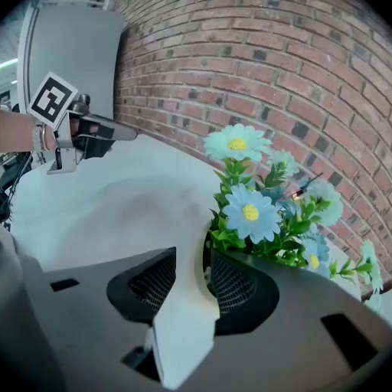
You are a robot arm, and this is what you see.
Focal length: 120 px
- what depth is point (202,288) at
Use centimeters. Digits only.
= 15.7
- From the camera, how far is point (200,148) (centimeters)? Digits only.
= 44.5
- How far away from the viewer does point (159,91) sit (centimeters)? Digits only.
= 39.9
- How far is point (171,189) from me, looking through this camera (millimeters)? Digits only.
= 296
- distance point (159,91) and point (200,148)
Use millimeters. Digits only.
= 337
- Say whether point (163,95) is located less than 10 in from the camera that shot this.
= no
